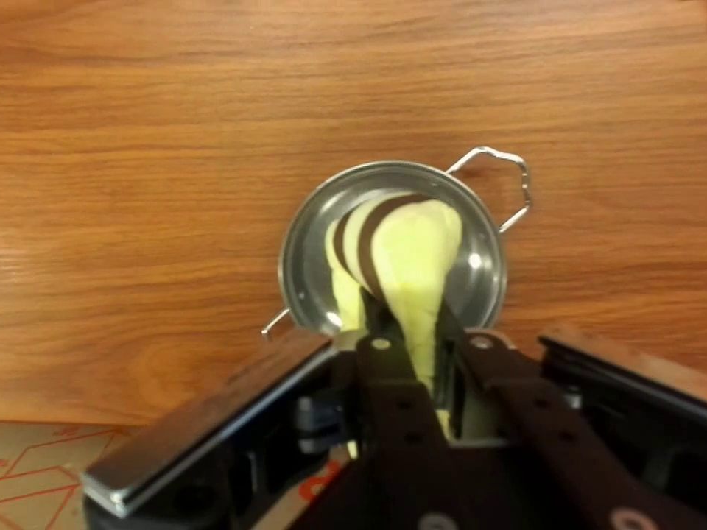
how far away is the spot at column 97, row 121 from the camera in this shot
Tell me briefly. Close to 265 mm.
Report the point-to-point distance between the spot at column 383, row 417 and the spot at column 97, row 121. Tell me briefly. The distance is about 241 mm.
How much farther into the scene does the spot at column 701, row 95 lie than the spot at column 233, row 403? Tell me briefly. The spot at column 701, row 95 is 149 mm farther back.
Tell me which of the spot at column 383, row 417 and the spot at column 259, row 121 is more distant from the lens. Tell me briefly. The spot at column 259, row 121, by depth.
